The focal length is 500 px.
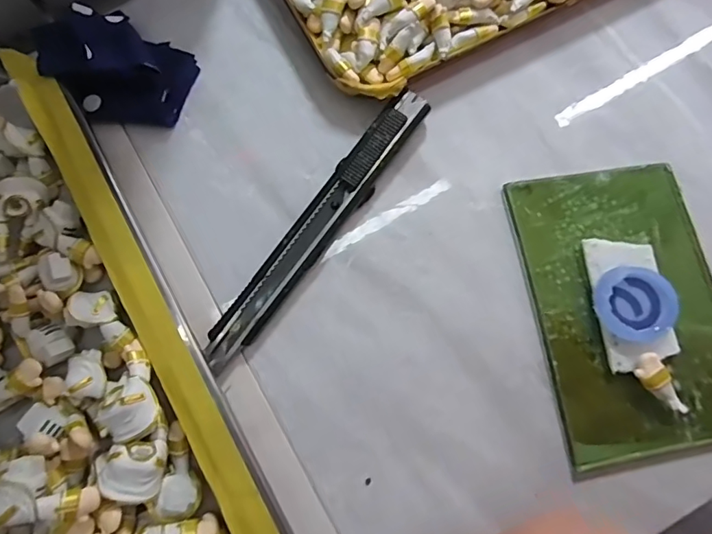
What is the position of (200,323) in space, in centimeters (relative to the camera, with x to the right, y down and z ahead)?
(-5.8, 2.1, 18.3)

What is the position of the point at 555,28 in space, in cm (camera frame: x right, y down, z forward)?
(8.4, -10.2, 21.0)

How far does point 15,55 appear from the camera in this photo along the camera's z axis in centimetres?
17.9

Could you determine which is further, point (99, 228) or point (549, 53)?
point (549, 53)

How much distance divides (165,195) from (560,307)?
16.0 cm

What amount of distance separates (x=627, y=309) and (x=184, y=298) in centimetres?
16.1

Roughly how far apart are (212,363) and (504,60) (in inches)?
6.74

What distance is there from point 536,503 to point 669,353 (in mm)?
72

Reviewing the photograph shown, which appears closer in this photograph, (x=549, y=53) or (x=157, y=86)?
(x=157, y=86)

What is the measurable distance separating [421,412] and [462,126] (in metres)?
0.114

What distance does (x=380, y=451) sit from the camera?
189 mm

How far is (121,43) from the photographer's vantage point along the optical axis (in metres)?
0.183

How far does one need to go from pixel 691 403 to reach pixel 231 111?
205 mm

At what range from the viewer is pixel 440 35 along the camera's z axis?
0.191m

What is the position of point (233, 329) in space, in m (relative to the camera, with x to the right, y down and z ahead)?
(-0.047, 0.023, 0.187)

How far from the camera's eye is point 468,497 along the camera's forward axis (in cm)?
18.8

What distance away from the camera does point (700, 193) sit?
202mm

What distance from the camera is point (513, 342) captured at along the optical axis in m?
0.195

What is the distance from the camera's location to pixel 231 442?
0.550 ft

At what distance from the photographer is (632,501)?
18.8cm

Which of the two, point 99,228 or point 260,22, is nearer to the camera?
point 99,228
